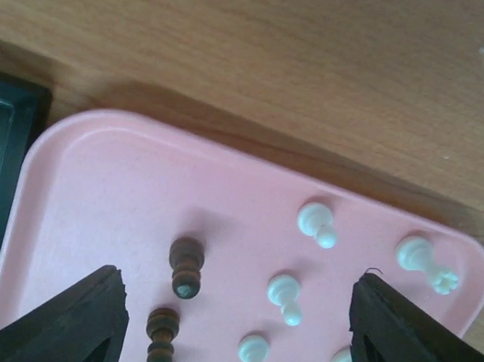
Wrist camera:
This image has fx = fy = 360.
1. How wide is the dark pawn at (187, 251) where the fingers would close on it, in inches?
0.4 in.
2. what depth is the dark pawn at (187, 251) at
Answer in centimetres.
15.4 cm.
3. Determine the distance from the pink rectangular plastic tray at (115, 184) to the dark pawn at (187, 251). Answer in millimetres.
41 mm.
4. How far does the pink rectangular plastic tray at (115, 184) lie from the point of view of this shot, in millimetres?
149 mm.
